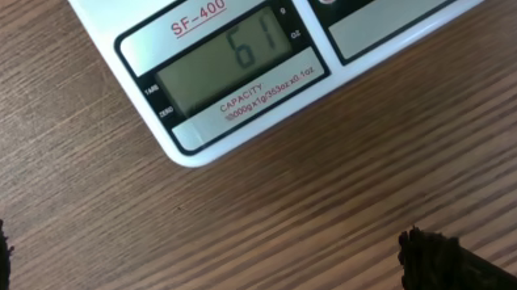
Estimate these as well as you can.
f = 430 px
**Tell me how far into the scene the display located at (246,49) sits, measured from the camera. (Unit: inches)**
Roughly 6.5 in from the viewpoint.

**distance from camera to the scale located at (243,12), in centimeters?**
Its depth is about 16.2 cm.

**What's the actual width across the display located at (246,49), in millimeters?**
That'd be about 21 mm.

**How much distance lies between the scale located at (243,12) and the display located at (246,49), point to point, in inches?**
About 0.5 in.

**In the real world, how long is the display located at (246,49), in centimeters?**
Somewhere around 5.0 cm.

